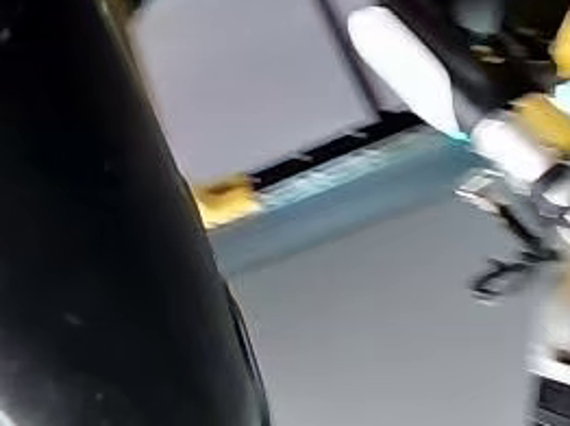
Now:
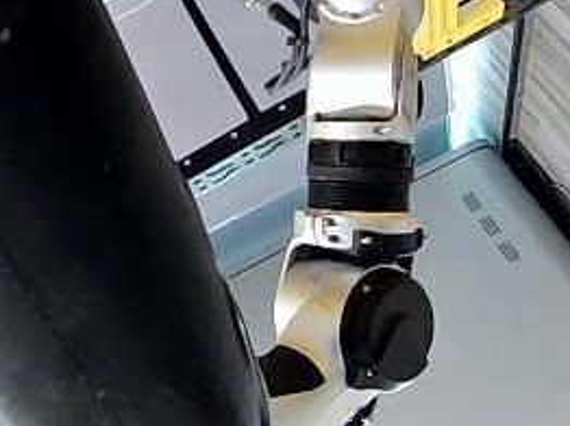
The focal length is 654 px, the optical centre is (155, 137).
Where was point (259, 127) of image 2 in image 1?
[390, 126]
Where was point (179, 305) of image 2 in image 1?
on the gripper
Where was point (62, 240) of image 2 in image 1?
on the gripper
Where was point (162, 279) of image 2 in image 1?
on the gripper
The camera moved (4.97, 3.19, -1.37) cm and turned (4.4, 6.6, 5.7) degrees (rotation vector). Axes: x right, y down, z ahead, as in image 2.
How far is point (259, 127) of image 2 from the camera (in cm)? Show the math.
Same point in image 1: (390, 126)
Lens distortion: small
Corrected for the turn = (390, 126) rotated by (-4.4, -6.6, -5.7) degrees = (308, 157)
Parallax in x = 308 − 259 = 49 px
Pixels from centre = 308 − 155 = 153 px
Depth = (focal length × move right − pixels from centre × move ahead) ÷ parallax = (654 × 4.97 − 153 × (-1.37)) ÷ 49 = (3250.38 − (-209.61)) ÷ 49 = 3459.99 ÷ 49 = 70.6 cm
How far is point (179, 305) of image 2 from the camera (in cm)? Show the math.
Same point in image 1: it moves with the camera, so can't triangulate
Depth ≈ 7.5 cm
